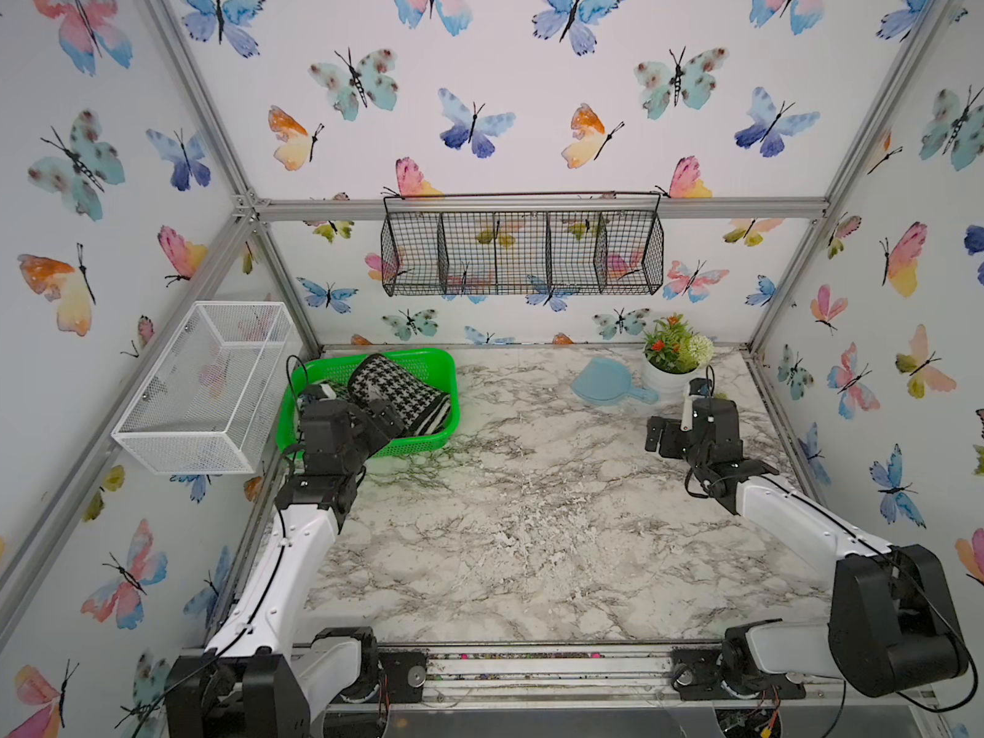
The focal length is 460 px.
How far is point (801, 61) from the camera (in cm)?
75.8
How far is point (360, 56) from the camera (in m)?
0.773
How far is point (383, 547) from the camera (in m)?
0.896
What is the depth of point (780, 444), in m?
1.057
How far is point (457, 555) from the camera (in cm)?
88.1
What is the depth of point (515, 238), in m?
0.983
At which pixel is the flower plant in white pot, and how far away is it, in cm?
(673, 355), 100.8 cm
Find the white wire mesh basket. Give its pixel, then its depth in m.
(213, 405), 0.619 m
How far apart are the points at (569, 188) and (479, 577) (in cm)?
77.7
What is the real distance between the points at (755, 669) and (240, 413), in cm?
77.8
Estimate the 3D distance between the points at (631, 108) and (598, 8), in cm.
16.4
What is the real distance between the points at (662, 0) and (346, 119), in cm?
55.8
